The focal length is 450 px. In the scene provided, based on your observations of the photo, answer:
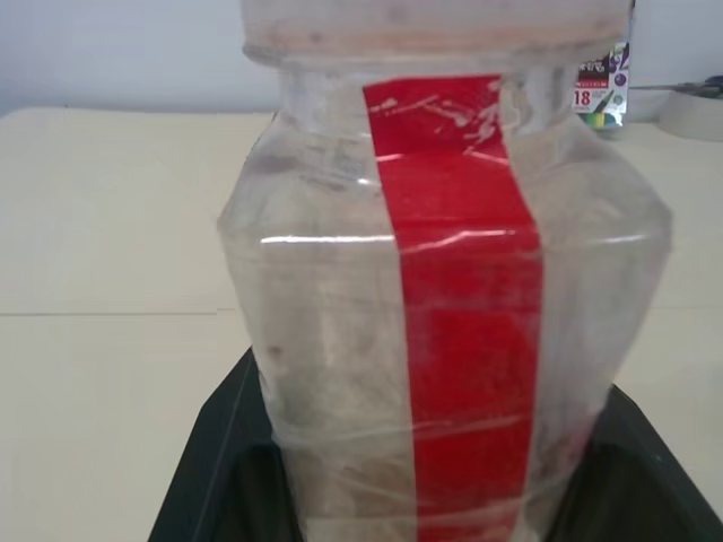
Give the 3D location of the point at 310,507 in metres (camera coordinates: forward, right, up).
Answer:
(0.067, -0.008, -0.035)

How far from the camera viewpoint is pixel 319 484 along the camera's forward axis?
0.066 metres

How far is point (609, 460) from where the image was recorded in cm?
6.1

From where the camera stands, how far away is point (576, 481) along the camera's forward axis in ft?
0.213

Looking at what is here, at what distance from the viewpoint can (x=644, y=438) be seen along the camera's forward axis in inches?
2.67

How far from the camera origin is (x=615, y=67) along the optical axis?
1.475 feet

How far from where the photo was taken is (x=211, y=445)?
61 mm

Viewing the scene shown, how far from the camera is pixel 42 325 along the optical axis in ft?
0.725

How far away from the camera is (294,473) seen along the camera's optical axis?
0.210ft

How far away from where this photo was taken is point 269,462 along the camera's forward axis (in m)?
0.061
